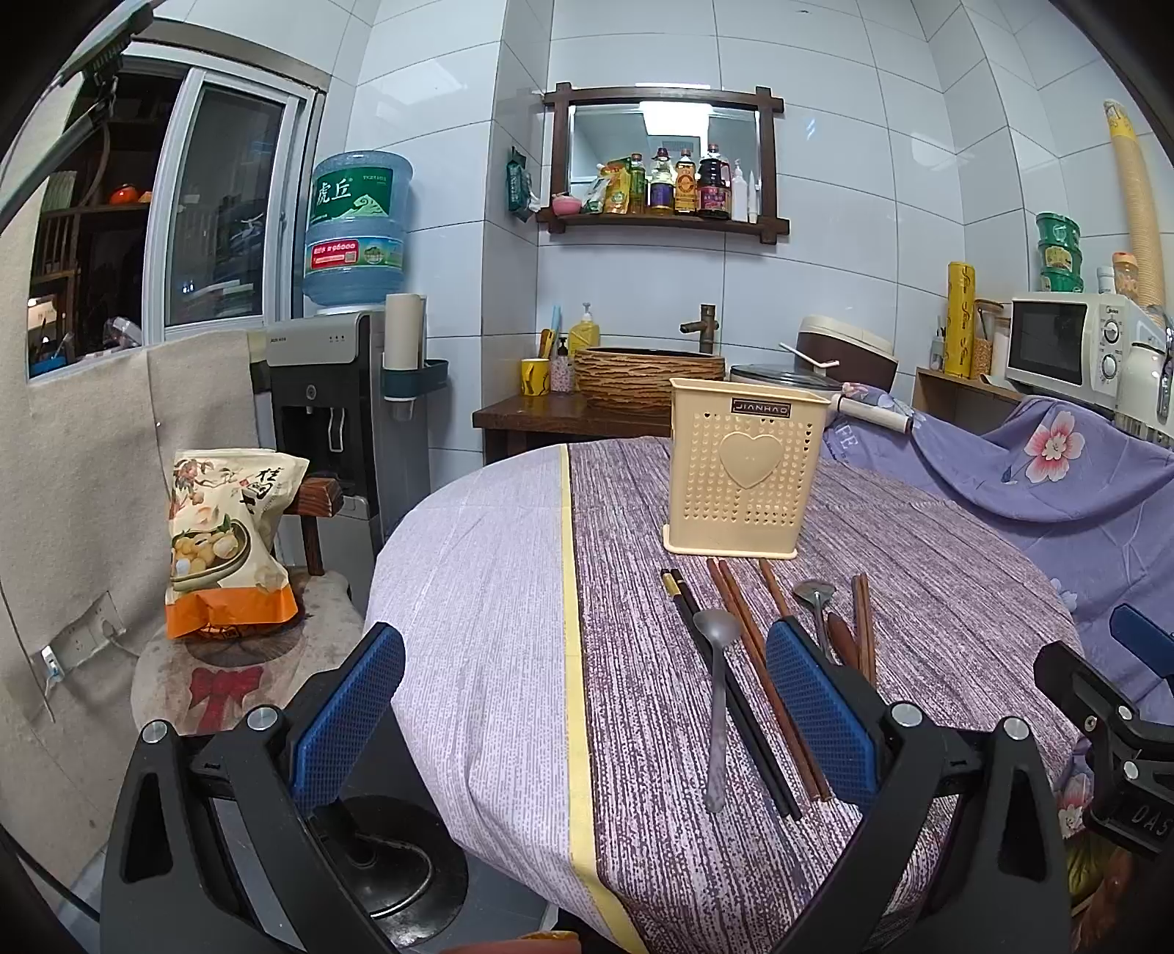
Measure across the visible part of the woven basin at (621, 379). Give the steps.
Actual size ≈ 14.4 cm
Opposite edges: (647, 412), (650, 349)
Apparent size = √((650 − 647)² + (412 − 349)²) = 63 px
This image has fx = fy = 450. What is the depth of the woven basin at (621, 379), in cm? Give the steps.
Depth = focal length × actual size / apparent size = 450 × 14.4 / 63 = 102.9 cm
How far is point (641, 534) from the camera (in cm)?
45.0
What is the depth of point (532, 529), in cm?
45.5
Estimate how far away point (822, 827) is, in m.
0.147
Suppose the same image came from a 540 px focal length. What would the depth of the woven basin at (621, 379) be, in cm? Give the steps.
Depth = focal length × actual size / apparent size = 540 × 14.4 / 63 = 123.4 cm
